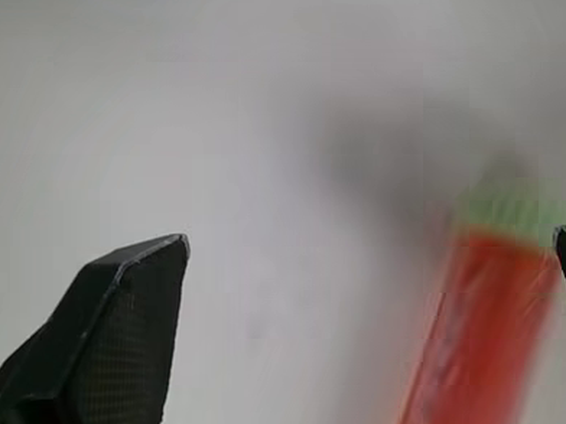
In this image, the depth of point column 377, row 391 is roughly 16 cm.
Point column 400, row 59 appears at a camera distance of 17 cm.
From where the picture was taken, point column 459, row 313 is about 15 cm away.
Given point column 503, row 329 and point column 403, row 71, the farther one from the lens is point column 403, row 71.
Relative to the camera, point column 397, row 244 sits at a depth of 17 cm.
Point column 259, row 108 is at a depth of 18 cm.
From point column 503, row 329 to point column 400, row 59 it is 8 cm.
